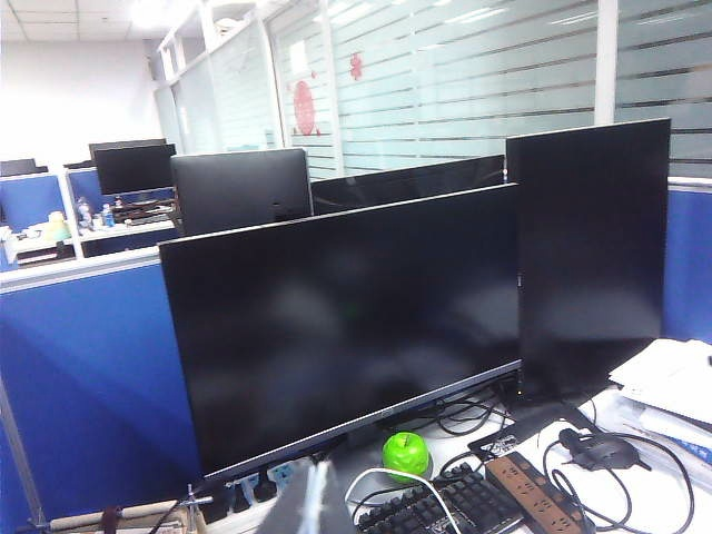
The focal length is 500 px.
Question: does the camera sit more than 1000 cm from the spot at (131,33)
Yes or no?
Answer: No

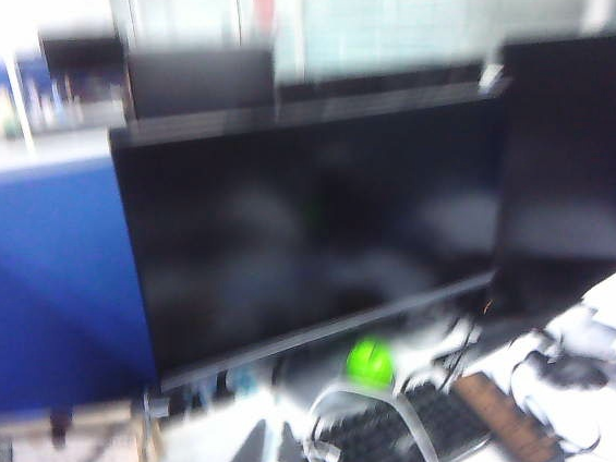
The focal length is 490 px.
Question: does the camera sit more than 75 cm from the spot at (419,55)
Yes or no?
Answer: Yes

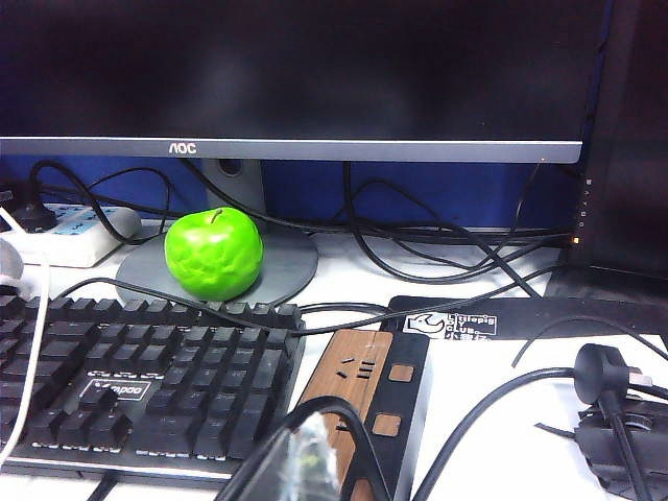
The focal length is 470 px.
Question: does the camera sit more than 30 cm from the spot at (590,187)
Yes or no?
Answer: Yes

